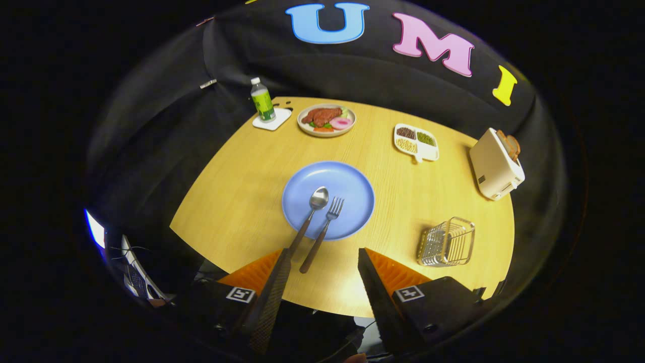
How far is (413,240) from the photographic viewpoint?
0.316m

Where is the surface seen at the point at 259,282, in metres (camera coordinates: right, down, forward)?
(-0.043, 0.069, 0.084)

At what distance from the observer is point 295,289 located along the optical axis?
274 millimetres

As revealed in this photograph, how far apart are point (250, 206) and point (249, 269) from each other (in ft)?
1.039

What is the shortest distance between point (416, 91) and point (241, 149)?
732 mm

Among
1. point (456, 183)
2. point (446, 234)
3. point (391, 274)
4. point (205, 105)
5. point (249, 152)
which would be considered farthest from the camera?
point (205, 105)

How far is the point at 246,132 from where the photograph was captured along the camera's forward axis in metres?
0.557

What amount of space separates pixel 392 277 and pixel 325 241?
238 millimetres

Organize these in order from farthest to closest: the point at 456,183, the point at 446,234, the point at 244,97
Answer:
the point at 244,97, the point at 456,183, the point at 446,234

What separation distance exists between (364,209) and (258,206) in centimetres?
25.3

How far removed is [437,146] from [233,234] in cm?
67.6

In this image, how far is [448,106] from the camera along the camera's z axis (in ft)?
1.588

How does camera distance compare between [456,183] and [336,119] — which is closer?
[456,183]

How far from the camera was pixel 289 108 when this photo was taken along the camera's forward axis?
2.101 ft

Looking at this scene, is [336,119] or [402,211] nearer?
[402,211]

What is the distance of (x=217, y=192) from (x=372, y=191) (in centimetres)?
42.7

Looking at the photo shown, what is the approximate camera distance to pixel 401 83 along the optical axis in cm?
48.4

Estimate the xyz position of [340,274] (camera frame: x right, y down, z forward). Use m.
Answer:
(0.028, 0.199, 0.292)

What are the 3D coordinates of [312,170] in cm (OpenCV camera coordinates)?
(-3.4, -5.0, 40.8)

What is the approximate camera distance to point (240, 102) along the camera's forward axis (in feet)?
2.484

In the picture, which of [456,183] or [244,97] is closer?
[456,183]

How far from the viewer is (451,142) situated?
0.483 metres

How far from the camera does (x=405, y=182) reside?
399 mm
